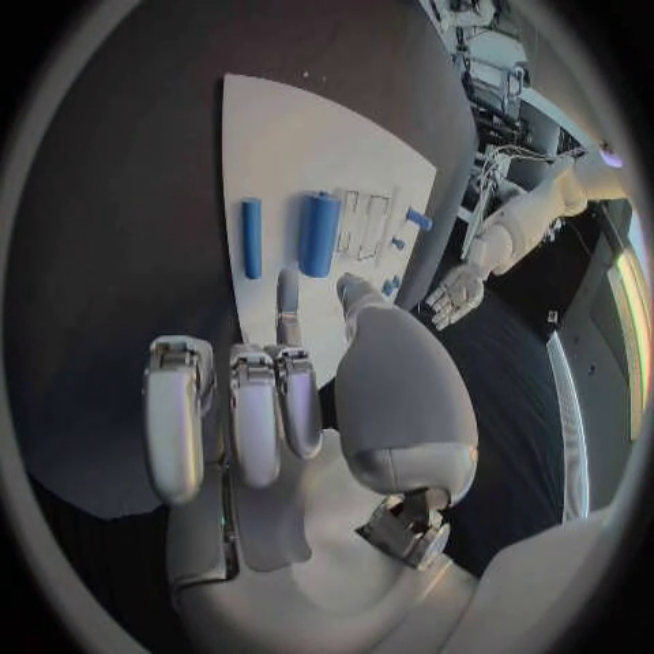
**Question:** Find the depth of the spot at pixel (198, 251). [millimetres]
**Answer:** 113 mm

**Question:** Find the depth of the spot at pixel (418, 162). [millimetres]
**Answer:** 235 mm

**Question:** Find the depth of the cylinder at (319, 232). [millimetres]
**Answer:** 147 mm

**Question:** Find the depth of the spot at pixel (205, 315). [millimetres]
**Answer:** 141 mm

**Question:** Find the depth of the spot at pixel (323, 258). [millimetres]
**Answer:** 161 mm

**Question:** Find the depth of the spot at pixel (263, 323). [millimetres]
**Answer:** 190 mm

